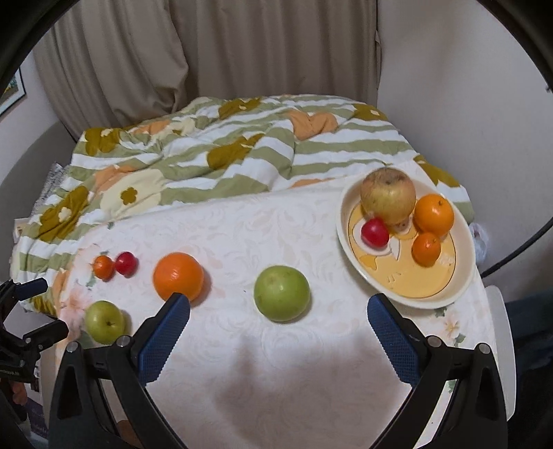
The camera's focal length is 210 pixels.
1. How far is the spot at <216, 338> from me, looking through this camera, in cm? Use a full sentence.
From the lens, the spot at <216, 338> is about 19.2 centimeters away.
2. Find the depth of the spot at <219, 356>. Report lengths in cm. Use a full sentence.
The spot at <219, 356> sits 18.1 centimeters from the camera.
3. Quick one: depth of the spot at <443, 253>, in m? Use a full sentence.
The range from the camera to the spot at <443, 253> is 0.216 meters.
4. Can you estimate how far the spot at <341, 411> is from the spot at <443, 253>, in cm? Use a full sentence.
The spot at <443, 253> and the spot at <341, 411> sit about 22.6 centimeters from each other.
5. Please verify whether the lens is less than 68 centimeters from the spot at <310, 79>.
no
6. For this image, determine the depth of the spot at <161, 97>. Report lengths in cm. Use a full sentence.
From the viewpoint of this photo, the spot at <161, 97> is 92.8 centimeters away.
